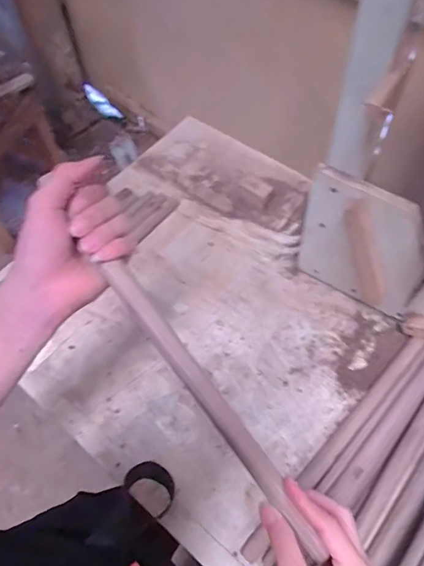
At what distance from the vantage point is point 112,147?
2.247 metres

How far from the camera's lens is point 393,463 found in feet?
1.664

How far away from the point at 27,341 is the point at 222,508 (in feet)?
1.096

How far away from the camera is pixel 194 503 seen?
20.76 inches

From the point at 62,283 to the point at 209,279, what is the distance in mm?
379

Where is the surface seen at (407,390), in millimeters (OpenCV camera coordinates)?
(261, 143, 557)

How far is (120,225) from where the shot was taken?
371 mm

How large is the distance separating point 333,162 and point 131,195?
0.391 meters

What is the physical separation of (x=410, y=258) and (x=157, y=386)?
1.246ft

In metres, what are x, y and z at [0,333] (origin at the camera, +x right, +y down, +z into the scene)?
(-0.164, 0.039, 0.337)

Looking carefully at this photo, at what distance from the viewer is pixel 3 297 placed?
0.329 meters

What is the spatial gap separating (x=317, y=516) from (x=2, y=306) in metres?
0.295

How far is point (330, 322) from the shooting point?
25.13 inches

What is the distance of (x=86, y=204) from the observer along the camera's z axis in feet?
1.173

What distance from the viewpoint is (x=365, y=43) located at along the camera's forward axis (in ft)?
1.256

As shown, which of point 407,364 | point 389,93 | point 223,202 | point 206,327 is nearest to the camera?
point 407,364

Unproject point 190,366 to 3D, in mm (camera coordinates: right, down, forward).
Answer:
(-20, 78, 398)

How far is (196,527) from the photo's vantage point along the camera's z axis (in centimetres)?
51.3

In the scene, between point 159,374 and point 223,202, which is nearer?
point 159,374

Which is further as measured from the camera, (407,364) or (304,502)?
(407,364)

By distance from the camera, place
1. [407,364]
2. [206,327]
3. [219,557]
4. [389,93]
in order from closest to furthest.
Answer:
[219,557], [407,364], [206,327], [389,93]

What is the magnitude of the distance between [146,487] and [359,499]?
0.860 ft
